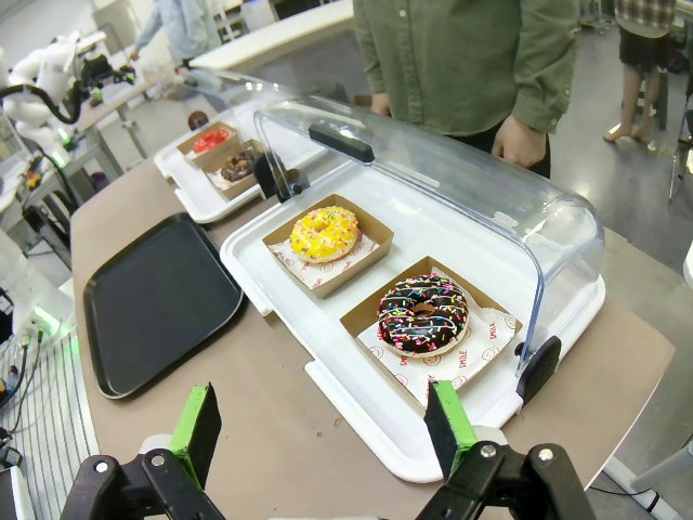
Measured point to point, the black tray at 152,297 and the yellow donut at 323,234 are 0.301 m apart.
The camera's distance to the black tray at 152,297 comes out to 0.570 m.
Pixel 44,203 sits 1.981 m from the camera.
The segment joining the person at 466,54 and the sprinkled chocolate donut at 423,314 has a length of 0.416 m.
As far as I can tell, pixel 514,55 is 0.513 m from the camera.
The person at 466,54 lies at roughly 0.527 m from the camera.
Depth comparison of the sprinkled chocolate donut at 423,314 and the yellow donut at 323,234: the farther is the yellow donut.
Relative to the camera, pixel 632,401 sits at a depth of 0.294 m.
